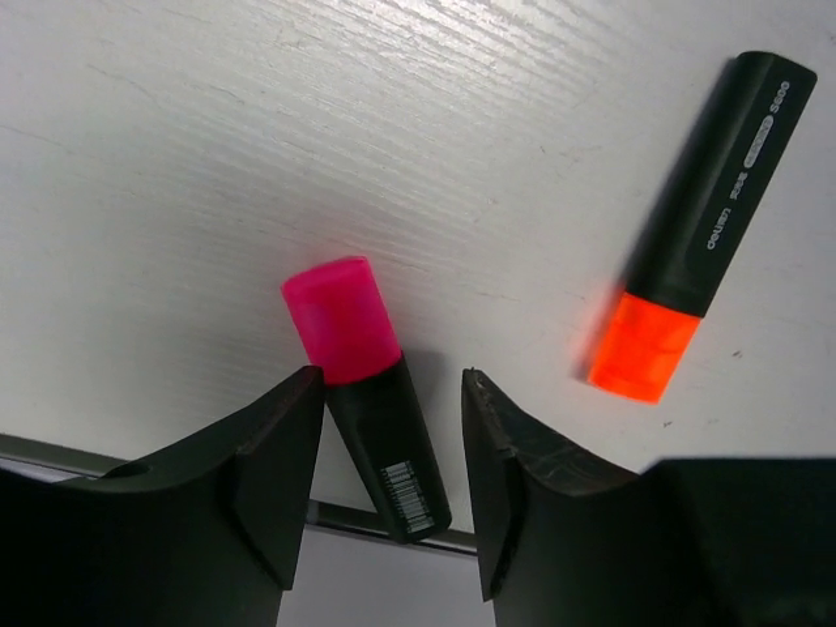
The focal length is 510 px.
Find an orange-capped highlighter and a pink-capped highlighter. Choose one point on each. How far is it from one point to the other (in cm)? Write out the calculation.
Orange-capped highlighter: at (699, 229), depth ≈ 14.8 cm
Pink-capped highlighter: at (342, 320), depth ≈ 14.4 cm
Gap across the image ≈ 10.6 cm
Depth gap = 14.8 - 14.4 = 0.4 cm
Total distance = √(gap across the image² + depth gap²) = √(10.6² + 0.4²) = 10.6 cm
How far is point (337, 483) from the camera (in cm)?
18.4
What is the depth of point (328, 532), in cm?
18.9
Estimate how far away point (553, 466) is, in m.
0.08
